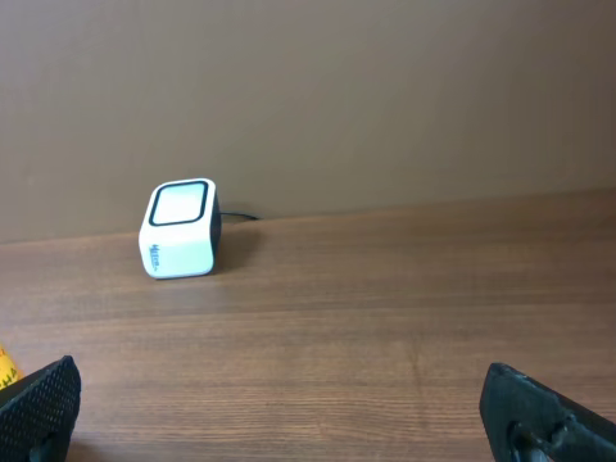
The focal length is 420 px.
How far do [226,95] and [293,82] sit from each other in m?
0.093

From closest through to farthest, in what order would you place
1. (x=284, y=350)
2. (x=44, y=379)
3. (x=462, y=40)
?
(x=44, y=379), (x=284, y=350), (x=462, y=40)

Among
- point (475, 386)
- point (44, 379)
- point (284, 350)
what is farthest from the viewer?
point (284, 350)

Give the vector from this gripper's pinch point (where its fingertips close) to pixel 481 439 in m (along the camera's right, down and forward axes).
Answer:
(0.121, 0.103, 0.186)

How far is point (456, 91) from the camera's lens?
0.558 meters

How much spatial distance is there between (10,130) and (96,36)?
0.672 ft

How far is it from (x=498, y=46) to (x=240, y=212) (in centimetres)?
41.3

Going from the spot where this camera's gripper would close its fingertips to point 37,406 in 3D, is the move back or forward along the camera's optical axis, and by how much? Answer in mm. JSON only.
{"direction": "back", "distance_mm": 19}

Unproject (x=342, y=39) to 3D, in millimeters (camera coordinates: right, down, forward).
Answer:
(43, -244, 531)

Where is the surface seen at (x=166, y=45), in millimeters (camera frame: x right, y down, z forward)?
(-188, -245, 536)

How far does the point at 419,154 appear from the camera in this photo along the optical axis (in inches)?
23.49

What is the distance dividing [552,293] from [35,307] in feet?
1.871

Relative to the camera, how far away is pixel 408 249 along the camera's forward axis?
1.694ft

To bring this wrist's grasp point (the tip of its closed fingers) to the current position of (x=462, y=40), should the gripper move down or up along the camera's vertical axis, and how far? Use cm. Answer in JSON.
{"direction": "up", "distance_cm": 27.3}

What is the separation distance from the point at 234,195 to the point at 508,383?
1.877 feet

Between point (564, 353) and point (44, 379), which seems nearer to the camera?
point (44, 379)

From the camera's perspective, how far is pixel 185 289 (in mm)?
484

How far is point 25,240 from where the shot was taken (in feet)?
2.215

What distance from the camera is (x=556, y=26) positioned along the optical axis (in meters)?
0.522

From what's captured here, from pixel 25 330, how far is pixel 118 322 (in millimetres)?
110

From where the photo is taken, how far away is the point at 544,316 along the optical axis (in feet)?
1.264

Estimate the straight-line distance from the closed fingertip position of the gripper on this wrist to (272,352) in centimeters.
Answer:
29.1

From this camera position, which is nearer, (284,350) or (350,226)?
(284,350)

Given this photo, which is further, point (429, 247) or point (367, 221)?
point (367, 221)

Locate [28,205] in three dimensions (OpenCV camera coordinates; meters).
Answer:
(-0.455, -0.041, 0.647)

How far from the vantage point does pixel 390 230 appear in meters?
0.567

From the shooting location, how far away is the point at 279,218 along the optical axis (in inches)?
25.43
